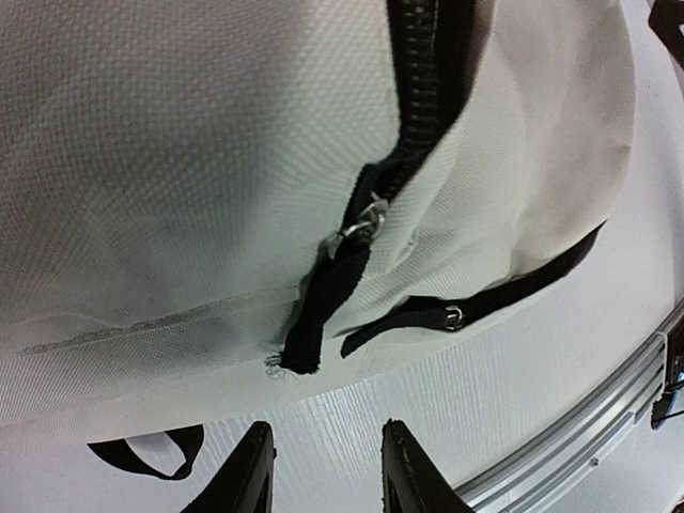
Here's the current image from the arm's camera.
**Question:** Would the centre of the photo get closer to the aluminium rail located at (x=599, y=429) if the aluminium rail located at (x=599, y=429) were nudged slightly leftward?
a) no b) yes
**Answer:** b) yes

**Question:** Which side of centre, right or left, is the only one the aluminium rail located at (x=599, y=429) is absent from?
a) right b) left
**Answer:** b) left

